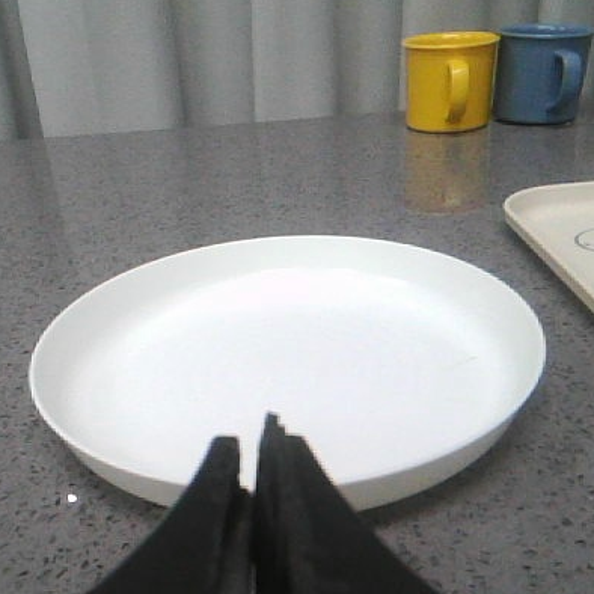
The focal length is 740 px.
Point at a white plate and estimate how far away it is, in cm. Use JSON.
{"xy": [392, 353], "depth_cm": 29.2}
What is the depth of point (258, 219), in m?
0.45
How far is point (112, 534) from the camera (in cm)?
21.3
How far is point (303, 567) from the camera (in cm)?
7.9
